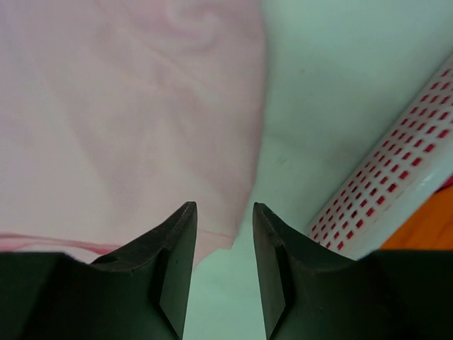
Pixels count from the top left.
(1) What lateral correction lines the TCP up with the pink fabric at (131, 98) (mm)? A rough figure will do.
Solution: left by 73
(2) How far does the hand have to reach forward to get level with the pink fabric at (131, 98) (mm)? A rough figure will do. Digits only.
Solution: 101
